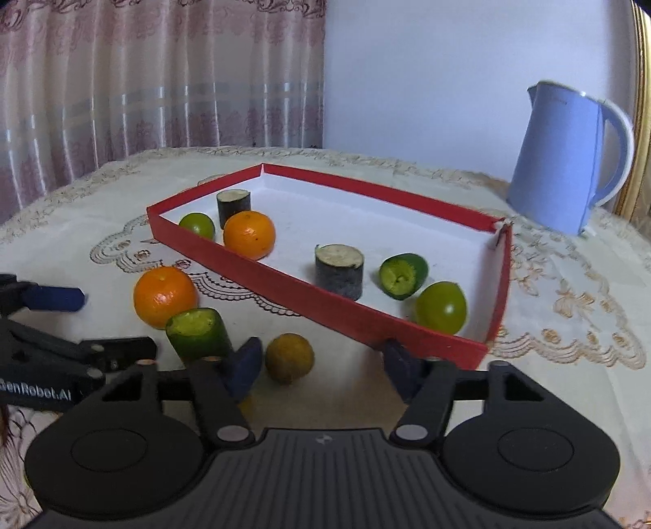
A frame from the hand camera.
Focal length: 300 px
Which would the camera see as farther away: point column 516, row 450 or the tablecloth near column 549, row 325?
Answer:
The tablecloth near column 549, row 325.
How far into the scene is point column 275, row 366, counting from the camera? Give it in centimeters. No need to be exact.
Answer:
Roughly 15 cm.
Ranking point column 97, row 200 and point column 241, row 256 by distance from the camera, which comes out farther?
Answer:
Point column 97, row 200.
